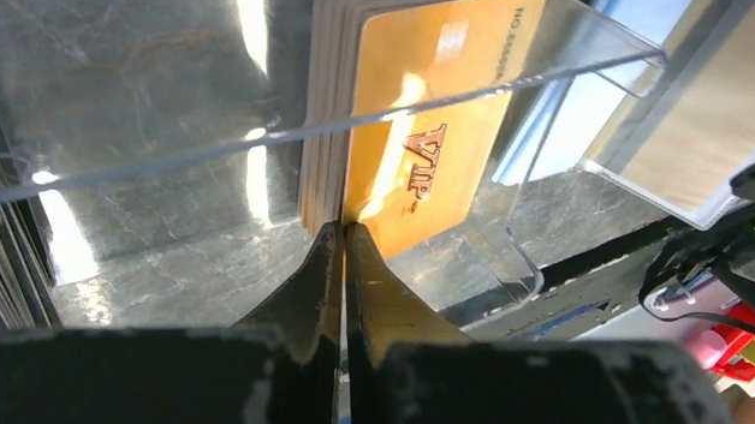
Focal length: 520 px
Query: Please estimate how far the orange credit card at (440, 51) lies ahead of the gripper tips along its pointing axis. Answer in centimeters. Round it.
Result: 2 cm
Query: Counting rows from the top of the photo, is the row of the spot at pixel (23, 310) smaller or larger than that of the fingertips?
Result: larger
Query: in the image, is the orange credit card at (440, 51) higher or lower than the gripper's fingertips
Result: higher
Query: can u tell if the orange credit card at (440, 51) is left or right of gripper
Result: right
